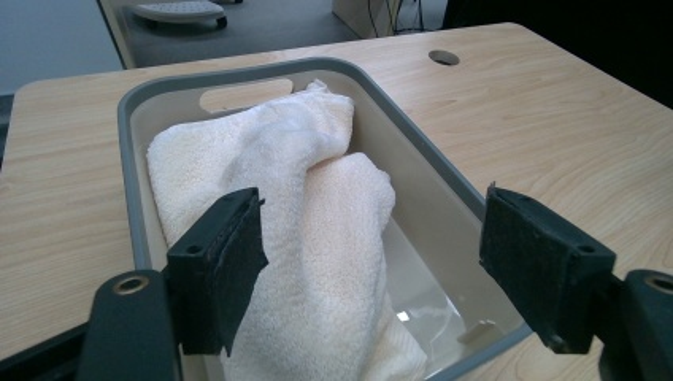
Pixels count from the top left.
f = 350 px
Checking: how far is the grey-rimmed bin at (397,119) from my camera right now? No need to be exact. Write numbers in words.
Twenty-seven centimetres
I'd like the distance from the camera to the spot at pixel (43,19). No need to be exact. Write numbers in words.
One hundred seven centimetres
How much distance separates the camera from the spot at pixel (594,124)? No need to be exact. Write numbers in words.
Forty-five centimetres
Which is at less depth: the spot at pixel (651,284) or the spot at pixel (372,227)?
The spot at pixel (651,284)
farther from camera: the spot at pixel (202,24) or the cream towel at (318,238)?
The spot at pixel (202,24)
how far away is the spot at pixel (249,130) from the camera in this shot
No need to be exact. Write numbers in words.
Twenty-six centimetres
